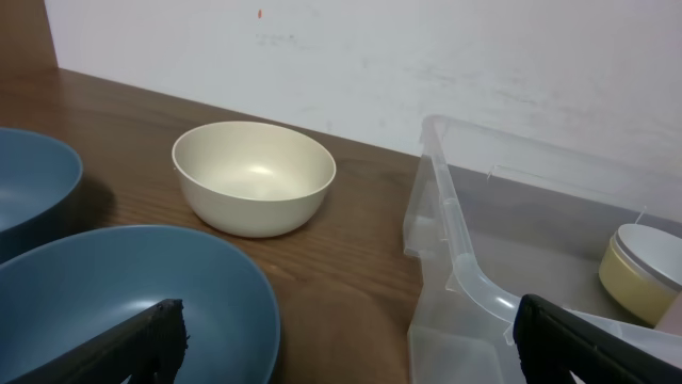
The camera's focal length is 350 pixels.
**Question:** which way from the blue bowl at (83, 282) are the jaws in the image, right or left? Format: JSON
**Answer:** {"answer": "right"}

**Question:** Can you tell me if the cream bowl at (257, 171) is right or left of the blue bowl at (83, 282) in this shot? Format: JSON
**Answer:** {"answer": "right"}

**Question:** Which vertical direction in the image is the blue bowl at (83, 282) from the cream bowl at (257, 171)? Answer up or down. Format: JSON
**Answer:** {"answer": "down"}

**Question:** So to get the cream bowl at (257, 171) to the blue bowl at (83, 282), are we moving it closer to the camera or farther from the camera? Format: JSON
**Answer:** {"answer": "closer"}

